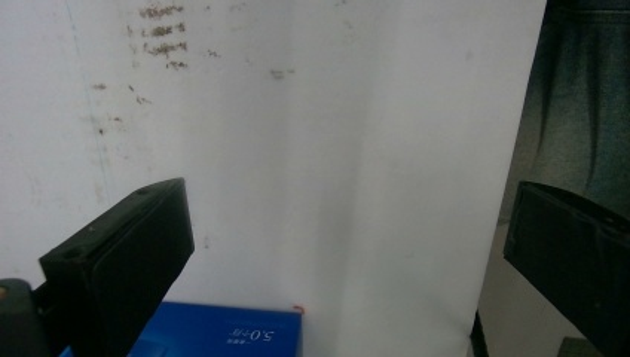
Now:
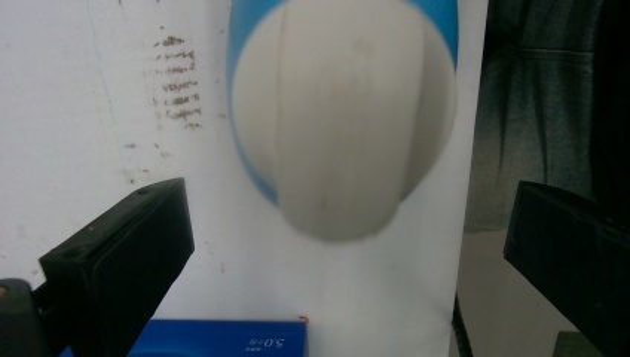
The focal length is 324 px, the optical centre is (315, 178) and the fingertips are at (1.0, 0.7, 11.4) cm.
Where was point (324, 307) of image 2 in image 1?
[326, 300]
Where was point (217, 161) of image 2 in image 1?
[205, 112]
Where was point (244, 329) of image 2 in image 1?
[227, 316]
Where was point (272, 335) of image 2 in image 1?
[261, 326]
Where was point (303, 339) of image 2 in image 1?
[297, 334]
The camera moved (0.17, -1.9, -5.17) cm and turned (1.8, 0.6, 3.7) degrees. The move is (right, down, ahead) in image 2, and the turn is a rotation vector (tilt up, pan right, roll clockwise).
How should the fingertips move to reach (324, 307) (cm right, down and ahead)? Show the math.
In image 1: (326, 300)
Lens distortion: small
With the camera's turn undone = (326, 300) rotated by (-1.8, -0.6, -3.7) degrees = (331, 311)
Parallax in x = 331 - 324 = 7 px, too small to triangulate
Depth by eye: about 31.4 cm
Right of the camera = (x - centre x) * depth / focal length = (324 - 315) * 31.4 / 324 = 0.9 cm
Down from the camera = (y - centre y) * depth / focal length = (307 - 178) * 31.4 / 324 = 12.5 cm
Offset = (right, down, depth) - fingertips = (0.9, 12.5, 31.4) - (1.0, 0.7, 11.4) = (-0.1, 11.8, 20.0) cm
Would the fingertips close on that exact spot? no
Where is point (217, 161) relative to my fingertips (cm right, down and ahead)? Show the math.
In image 1: (205, 112)
Lens distortion: small
With the camera's turn undone = (205, 112) rotated by (-1.8, -0.6, -3.7) degrees = (198, 130)
Parallax in y = 130 - 161 = -31 px
Pixels from centre = 130 - 178 = -48 px
Depth = (focal length * move down - pixels from centre * move ahead) / parallax = (324 * (-1.9) - (-48) * (-5.17)) / (-31) = (-615.6 - 248.16) / (-31) = -863.76 / (-31) = 27.9 cm
Right of the camera = (x - centre x) * depth / focal length = (217 - 315) * 27.9 / 324 = -8.4 cm
Down from the camera = (y - centre y) * depth / focal length = (161 - 178) * 27.9 / 324 = -1.5 cm
Offset = (right, down, depth) - fingertips = (-8.4, -1.5, 27.9) - (1.0, 0.7, 11.4) = (-9.4, -2.2, 16.5) cm
Would the fingertips close on that exact spot? no
